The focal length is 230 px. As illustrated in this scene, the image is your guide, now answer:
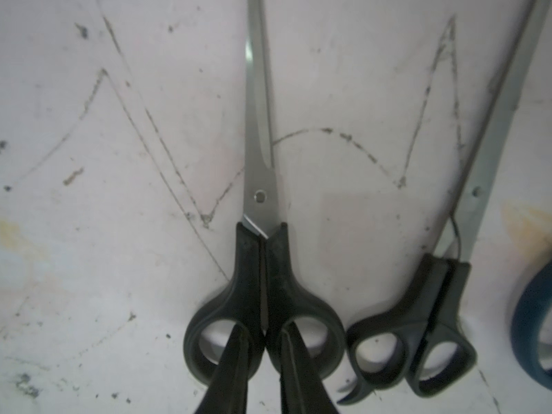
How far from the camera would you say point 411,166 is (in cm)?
8.6

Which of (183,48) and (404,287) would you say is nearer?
(183,48)

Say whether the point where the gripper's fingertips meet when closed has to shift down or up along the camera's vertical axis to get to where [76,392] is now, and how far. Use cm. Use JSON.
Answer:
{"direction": "down", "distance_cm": 2.8}

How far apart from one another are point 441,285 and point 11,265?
0.536 ft

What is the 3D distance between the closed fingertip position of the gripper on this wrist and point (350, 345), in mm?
37

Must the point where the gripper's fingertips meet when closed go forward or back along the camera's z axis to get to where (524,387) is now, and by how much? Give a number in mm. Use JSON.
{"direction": "forward", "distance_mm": 24}

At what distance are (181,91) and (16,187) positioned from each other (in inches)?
2.60

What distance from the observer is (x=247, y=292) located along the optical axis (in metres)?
0.084

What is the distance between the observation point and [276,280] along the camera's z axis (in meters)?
0.085

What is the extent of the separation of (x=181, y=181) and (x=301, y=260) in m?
0.053

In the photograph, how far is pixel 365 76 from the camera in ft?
0.251

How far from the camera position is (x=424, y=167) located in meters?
0.086

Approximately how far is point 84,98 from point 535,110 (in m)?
0.150

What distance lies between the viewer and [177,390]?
10.4cm

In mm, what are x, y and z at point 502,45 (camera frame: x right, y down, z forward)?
(72, -48, 78)

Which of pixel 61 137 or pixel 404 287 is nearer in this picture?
pixel 61 137

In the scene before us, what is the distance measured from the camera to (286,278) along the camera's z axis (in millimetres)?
86

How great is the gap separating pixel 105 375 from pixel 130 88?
0.368 ft

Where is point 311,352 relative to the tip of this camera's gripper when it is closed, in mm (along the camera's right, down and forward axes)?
(20, 9, 5)

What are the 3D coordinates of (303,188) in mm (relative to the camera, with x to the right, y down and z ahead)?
(10, -6, 84)

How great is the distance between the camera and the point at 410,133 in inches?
3.25

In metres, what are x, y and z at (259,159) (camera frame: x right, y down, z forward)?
(-0.006, -0.015, 0.079)

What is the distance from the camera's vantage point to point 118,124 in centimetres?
7.3

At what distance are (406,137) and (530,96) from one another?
1.66 inches

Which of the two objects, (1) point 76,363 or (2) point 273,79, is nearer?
(2) point 273,79
